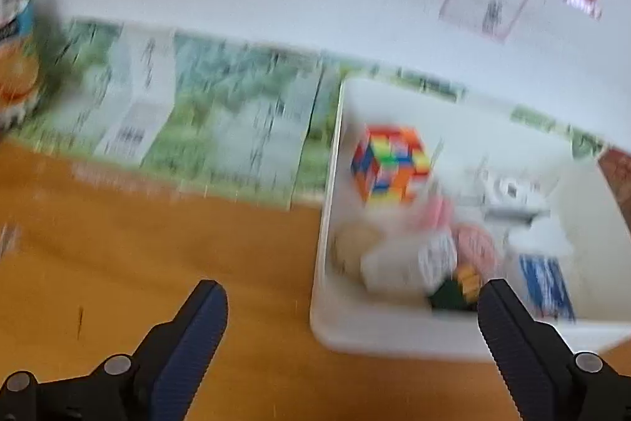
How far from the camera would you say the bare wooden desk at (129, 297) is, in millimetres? ~252 millimetres
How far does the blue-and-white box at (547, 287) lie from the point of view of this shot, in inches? ~12.5 inches
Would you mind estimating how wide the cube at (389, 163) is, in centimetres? ~8.0 centimetres
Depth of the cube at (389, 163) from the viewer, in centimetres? ~34.2 centimetres
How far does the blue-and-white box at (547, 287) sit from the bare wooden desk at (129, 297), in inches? ~14.2 inches
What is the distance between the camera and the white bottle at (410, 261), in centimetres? ~26.7 centimetres
